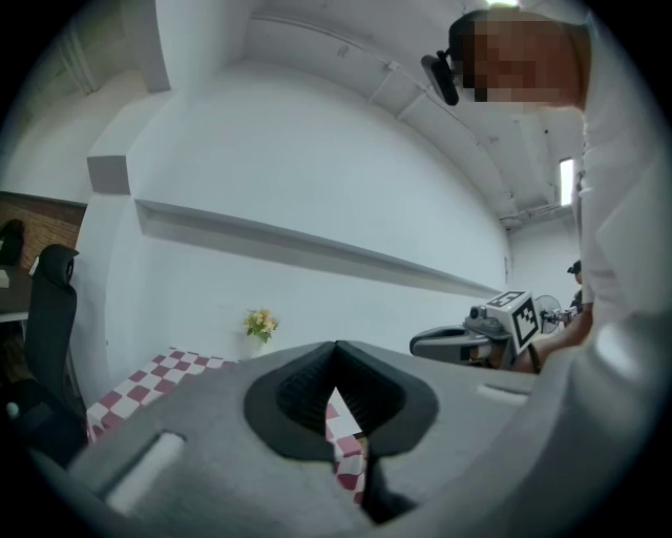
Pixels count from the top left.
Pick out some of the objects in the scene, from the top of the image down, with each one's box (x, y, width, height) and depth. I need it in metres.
- yellow flower bouquet: [244, 309, 35, 35], 0.667 m
- white vase: [242, 336, 28, 23], 0.760 m

